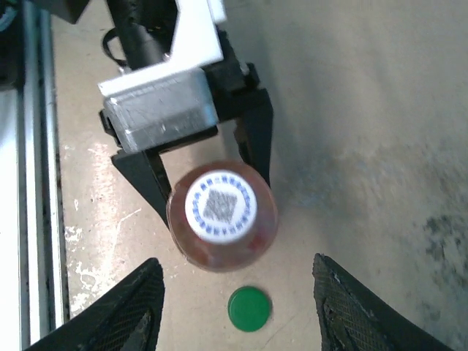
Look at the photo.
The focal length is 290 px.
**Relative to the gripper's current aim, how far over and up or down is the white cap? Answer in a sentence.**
The in-plane displacement between the gripper axis and the white cap amounts to 0.8 cm to the left and 0.8 cm up.

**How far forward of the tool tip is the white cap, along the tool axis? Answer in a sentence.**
The forward distance from the fingertips along the gripper's axis to the white cap is 3.0 cm.

